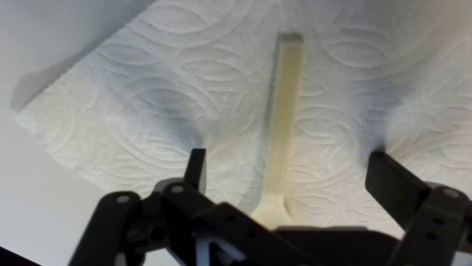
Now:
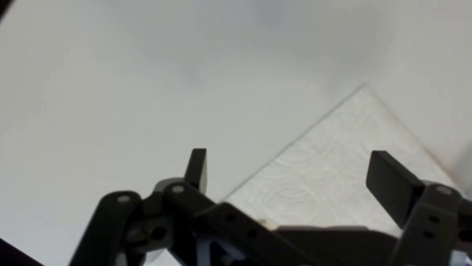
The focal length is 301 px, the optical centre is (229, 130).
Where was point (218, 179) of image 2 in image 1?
[223, 69]
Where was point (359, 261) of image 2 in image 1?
on the gripper
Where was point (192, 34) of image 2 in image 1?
out of view
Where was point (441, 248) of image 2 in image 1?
on the gripper
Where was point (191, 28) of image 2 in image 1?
out of view
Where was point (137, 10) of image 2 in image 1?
out of view
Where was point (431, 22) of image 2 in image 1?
out of view
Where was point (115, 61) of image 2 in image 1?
out of view
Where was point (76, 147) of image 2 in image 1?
out of view
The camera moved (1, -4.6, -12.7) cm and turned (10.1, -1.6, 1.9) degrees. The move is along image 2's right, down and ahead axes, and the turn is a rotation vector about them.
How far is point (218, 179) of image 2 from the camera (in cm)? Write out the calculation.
Match in image 1: (223, 69)
Lens distortion: small
With the camera's turn undone = (223, 69) rotated by (-10.1, 1.6, -1.9) degrees = (230, 123)
Shift in y = 123 - 179 = -56 px
Pixels from centre = 123 - 130 = -7 px
Depth = (focal length * move down - pixels from centre * move ahead) / shift = (301 * (-4.6) - (-7) * (-12.7)) / (-56) = (-1384.6 - 88.9) / (-56) = -1473.5 / (-56) = 26.3 cm
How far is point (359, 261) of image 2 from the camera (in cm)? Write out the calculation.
Match in image 1: it moves with the camera, so can't triangulate
Estimated depth ~ 8.3 cm
